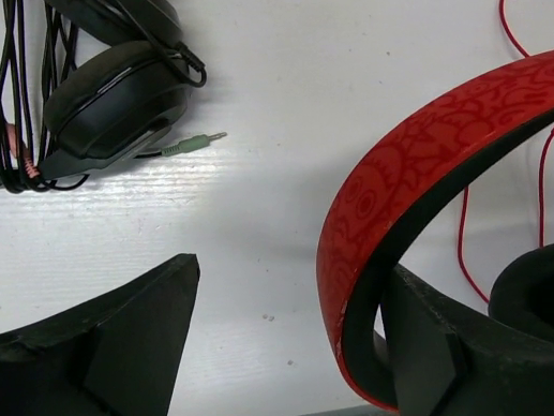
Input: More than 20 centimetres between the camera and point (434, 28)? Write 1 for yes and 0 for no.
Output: 1
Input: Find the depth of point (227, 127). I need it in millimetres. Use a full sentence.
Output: The range from the camera to point (227, 127) is 311 millimetres.
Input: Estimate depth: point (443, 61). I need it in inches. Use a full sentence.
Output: From the lens, point (443, 61) is about 12.9 inches away.
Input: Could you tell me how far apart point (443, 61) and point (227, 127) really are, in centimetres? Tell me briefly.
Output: Straight-line distance, point (443, 61) to point (227, 127): 17.7 centimetres.
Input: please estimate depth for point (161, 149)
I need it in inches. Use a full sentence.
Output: Measured from the camera, point (161, 149) is 12.0 inches away.
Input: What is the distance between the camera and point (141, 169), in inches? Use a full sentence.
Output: Looking through the camera, point (141, 169) is about 12.0 inches away.
